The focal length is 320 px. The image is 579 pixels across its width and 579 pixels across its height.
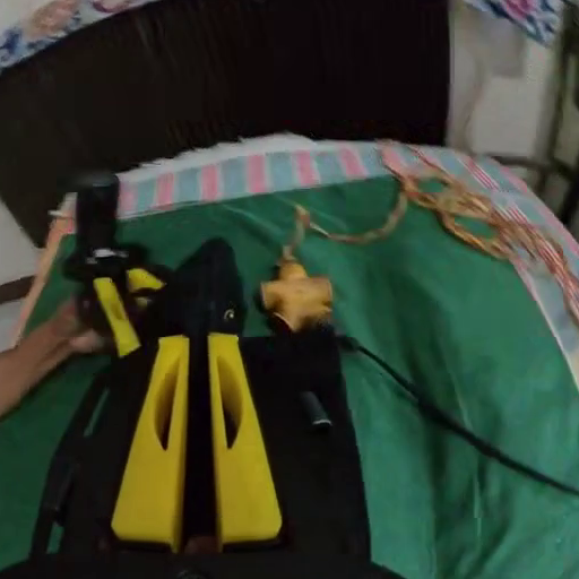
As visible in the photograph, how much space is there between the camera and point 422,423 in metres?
0.27

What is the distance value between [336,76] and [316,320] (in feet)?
2.07

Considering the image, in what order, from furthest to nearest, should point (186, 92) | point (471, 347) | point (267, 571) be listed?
point (186, 92) → point (471, 347) → point (267, 571)

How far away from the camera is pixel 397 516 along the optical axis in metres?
0.21

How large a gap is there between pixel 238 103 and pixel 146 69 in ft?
0.76

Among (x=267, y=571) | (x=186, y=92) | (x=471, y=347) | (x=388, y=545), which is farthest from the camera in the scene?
(x=186, y=92)

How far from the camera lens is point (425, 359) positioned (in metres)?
0.31

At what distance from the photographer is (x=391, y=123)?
75.0 centimetres

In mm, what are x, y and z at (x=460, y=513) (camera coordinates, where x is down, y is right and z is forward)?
(171, 156, 207)

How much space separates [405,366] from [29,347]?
42.8 centimetres

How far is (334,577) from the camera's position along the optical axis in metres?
0.04

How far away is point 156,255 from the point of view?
1.673ft

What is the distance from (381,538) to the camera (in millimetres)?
199

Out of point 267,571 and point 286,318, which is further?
point 286,318

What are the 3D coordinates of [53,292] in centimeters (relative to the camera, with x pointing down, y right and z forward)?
(-0.9, -39.3, 43.7)

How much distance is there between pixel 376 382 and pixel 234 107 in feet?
2.24

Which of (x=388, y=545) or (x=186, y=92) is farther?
(x=186, y=92)

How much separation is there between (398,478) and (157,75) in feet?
2.82

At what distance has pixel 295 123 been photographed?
0.73 meters

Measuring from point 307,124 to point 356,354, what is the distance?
2.037 ft

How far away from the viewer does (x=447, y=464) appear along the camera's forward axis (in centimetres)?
23.8

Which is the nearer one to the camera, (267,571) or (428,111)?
(267,571)

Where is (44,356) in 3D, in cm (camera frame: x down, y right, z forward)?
(7.2, -28.7, 29.2)
